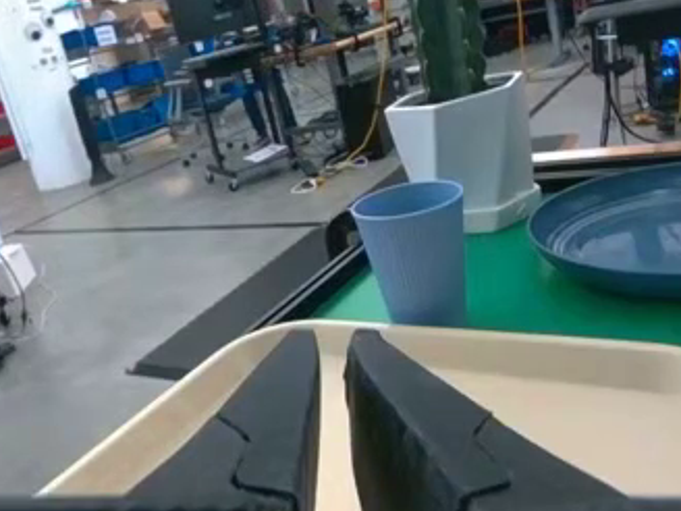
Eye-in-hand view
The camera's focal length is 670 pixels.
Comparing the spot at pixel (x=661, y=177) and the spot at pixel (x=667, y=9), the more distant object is the spot at pixel (x=667, y=9).
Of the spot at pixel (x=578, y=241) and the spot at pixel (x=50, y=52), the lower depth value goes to the spot at pixel (x=578, y=241).
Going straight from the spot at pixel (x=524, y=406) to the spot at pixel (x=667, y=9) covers 98.0 centimetres.
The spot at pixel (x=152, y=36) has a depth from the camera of 622.8 centimetres.
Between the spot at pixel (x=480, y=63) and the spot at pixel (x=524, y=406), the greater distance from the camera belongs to the spot at pixel (x=480, y=63).
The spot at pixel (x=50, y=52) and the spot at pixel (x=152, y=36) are 95.8 centimetres apart.
